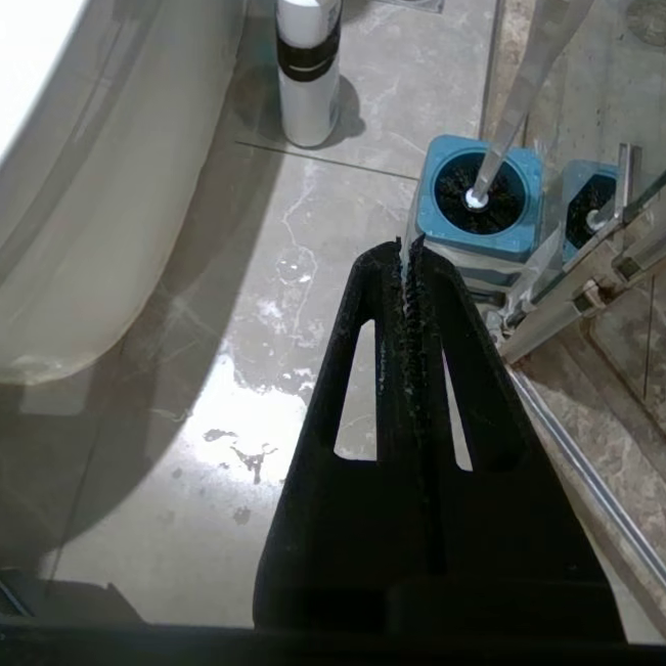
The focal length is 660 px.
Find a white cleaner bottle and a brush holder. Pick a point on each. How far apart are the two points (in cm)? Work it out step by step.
White cleaner bottle: pixel (307, 53), depth ~ 60.1 cm
Brush holder: pixel (482, 197), depth ~ 55.6 cm
Gap in the image plane ~ 20.5 cm
Depth gap = 60.1 - 55.6 = 4.5 cm
Straight-line distance = sqrt(gap in the image plane**2 + depth gap**2) = sqrt(20.5**2 + 4.5**2) = 21.0 cm
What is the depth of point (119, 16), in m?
0.369
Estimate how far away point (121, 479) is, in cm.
65.1
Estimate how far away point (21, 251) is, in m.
0.376
